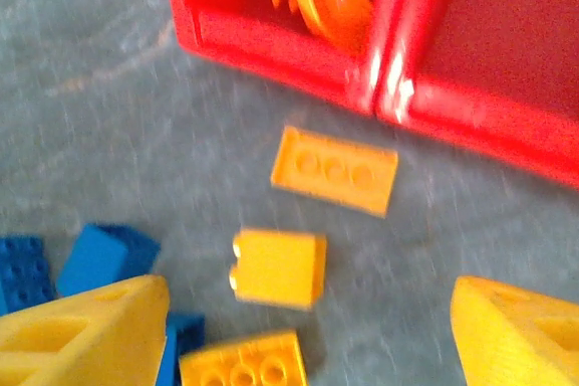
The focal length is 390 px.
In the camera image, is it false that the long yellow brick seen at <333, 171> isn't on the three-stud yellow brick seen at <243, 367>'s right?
Yes
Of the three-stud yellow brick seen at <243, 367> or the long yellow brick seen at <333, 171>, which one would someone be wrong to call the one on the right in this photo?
The three-stud yellow brick
